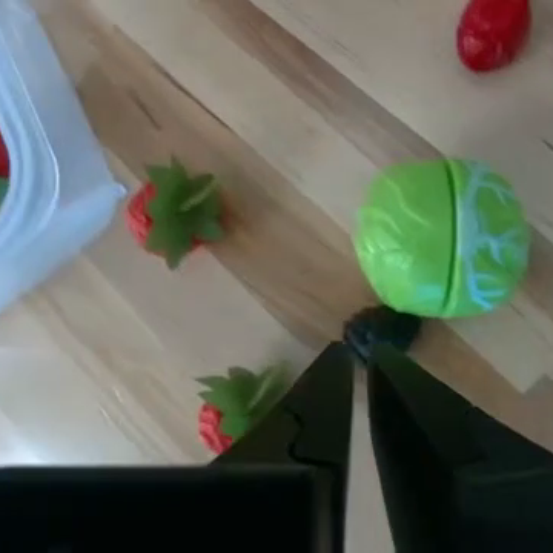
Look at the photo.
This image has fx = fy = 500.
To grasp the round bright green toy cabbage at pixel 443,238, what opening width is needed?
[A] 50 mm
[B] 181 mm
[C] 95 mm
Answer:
[A]
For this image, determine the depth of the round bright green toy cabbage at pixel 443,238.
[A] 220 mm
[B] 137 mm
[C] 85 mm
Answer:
[B]
